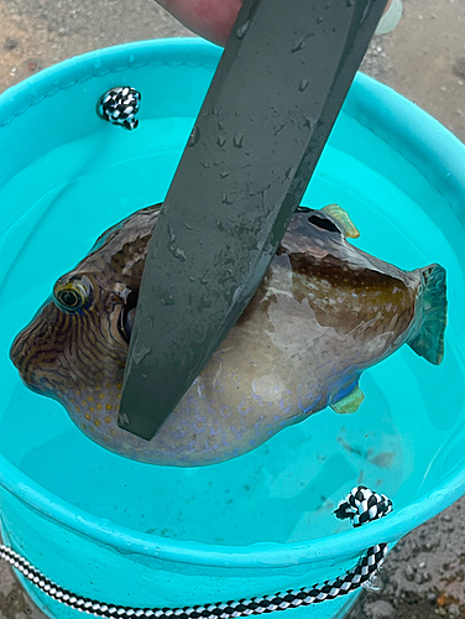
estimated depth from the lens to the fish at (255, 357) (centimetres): 41.5
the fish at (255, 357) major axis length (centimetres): 18.5
